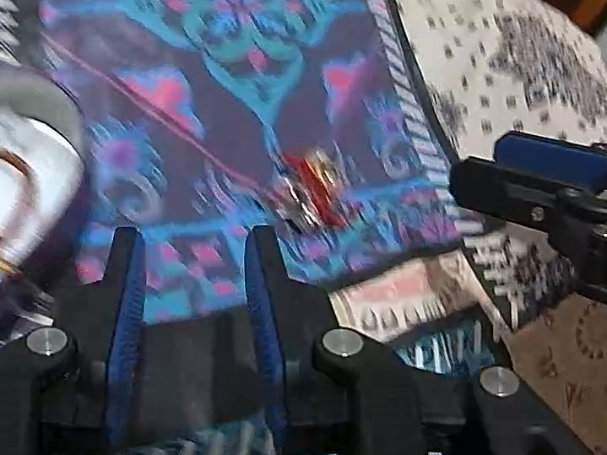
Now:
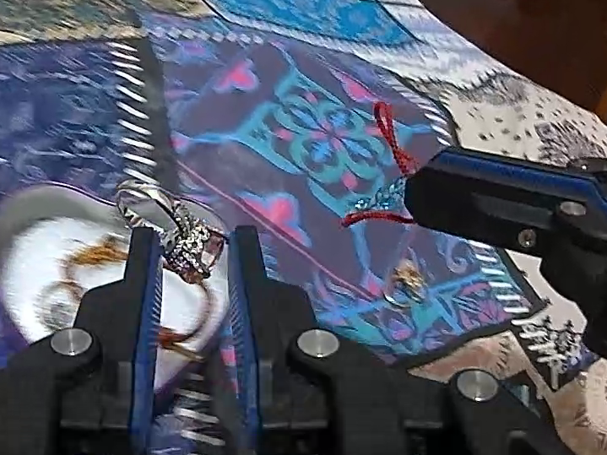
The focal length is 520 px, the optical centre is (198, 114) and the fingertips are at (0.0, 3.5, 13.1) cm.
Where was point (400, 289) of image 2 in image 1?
[317, 192]
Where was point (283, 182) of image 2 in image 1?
[170, 58]
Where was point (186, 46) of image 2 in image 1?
out of view
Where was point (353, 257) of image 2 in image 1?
[260, 151]
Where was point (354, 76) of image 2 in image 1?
out of view
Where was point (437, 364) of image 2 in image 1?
[366, 287]
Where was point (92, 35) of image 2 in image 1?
out of view
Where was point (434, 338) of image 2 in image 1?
[363, 255]
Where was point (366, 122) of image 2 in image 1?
out of view
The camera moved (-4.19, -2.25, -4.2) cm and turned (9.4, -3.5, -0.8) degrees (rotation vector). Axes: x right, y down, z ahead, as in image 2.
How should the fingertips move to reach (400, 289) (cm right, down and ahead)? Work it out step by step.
In image 1: (317, 192)
Lens distortion: too large to triangulate
Estimated depth ≈ 25.1 cm
Right of the camera ≈ 10.8 cm
Down from the camera ≈ 9.4 cm
From the fingertips = (right, down, depth) − fingertips = (10.8, 9.4, 25.1) − (0.0, 3.5, 13.1) = (10.8, 5.9, 12.0) cm
Would the fingertips close on that exact spot? no
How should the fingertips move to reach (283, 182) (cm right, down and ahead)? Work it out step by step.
In image 1: (170, 58)
Lens distortion: small
Without the rotation = (170, 58) rotated by (-9.4, 3.5, 0.8) degrees = (202, 143)
Shift in x = 202 − 283 = -81 px
Pixels from centre = 202 − 198 = 4 px
Depth = (focal length × move right − pixels from centre × move ahead) / shift = (520 × (-4.19) − 4 × (-4.2)) / (-81) = (-2178.8 − (-16.8)) / (-81) = -2162 / (-81) = 26.7 cm
Right of the camera = (x − centre x) × depth / focal length = (283 − 198) × 26.7 / 520 = 4.4 cm
Down from the camera = (y − centre y) × depth / focal length = (182 − 114) × 26.7 / 520 = 3.5 cm
From the fingertips = (right, down, depth) − fingertips = (4.4, 3.5, 26.7) − (0.0, 3.5, 13.1) = (4.4, 0.0, 13.6) cm
Would the fingertips close on that exact spot? no
